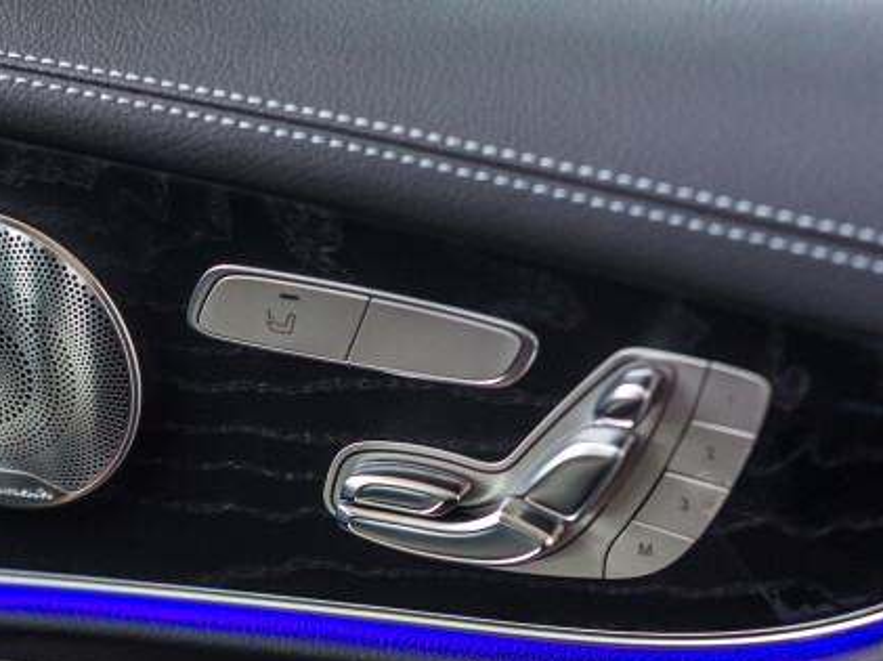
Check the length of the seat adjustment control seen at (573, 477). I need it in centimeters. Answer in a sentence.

From one end to the other, the seat adjustment control seen at (573, 477) is roughly 13.4 cm.

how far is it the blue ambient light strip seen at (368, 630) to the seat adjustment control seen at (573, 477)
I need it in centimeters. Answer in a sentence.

The distance separating the blue ambient light strip seen at (368, 630) and the seat adjustment control seen at (573, 477) is roughly 10.4 cm.

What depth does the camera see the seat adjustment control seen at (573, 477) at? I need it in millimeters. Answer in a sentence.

The distance between the lens and the seat adjustment control seen at (573, 477) is 846 mm.

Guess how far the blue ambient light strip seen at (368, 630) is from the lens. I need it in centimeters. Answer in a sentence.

The range from the camera to the blue ambient light strip seen at (368, 630) is 91.3 cm.

